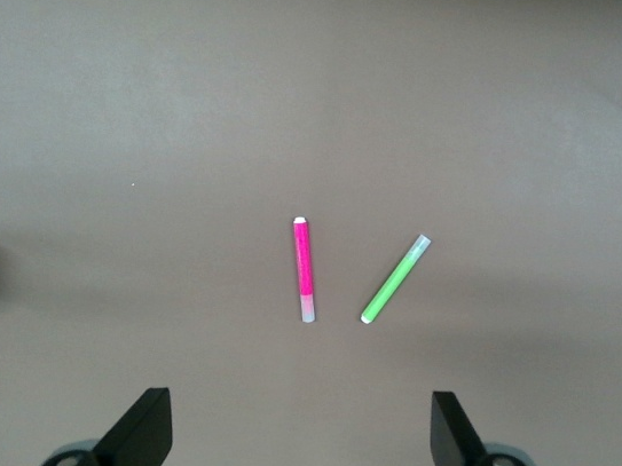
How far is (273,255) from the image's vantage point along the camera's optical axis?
0.563m

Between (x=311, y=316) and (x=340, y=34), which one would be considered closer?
(x=340, y=34)

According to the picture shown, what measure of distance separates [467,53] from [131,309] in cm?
52.6

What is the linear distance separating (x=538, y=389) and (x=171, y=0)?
670mm

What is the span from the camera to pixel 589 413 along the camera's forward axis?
56.7 centimetres

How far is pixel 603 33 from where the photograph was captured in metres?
0.503

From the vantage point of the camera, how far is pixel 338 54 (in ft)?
1.722

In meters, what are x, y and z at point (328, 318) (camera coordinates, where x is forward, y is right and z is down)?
(0.570, 0.023, 0.111)

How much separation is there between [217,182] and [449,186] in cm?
28.6

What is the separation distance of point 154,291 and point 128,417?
473 millimetres

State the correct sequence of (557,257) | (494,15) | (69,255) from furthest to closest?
(69,255) > (557,257) > (494,15)

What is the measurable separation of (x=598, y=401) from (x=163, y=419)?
62.3 centimetres

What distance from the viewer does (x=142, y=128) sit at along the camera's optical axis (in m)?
0.551

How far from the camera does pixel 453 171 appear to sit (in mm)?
535

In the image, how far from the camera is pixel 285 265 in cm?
56.4

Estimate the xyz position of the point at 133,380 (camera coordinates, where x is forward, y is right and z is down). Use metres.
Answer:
(0.598, -0.236, 0.198)

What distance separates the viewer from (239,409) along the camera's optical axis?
59.5cm

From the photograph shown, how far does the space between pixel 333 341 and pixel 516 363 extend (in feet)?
0.792

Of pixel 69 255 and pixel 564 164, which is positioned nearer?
pixel 564 164

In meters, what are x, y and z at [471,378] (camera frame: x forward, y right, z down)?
(0.570, 0.212, 0.193)

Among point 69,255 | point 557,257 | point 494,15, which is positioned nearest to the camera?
point 494,15

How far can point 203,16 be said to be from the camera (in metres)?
0.528

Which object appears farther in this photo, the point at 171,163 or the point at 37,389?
the point at 37,389
